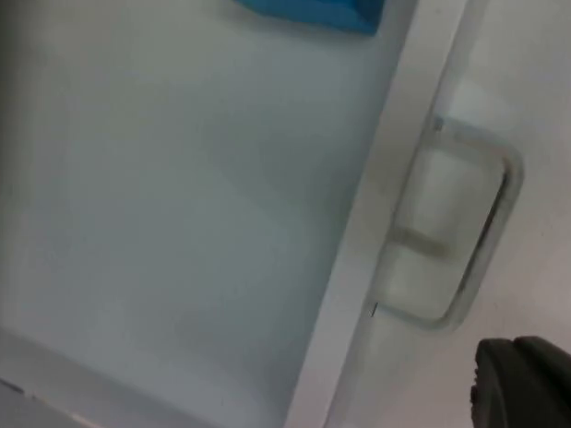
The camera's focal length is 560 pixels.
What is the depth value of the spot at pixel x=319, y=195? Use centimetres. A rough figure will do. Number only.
24

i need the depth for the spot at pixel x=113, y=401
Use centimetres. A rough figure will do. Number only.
29

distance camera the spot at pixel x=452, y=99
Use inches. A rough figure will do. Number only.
8

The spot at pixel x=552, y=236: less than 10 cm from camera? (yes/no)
no

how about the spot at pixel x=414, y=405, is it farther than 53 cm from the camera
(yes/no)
no

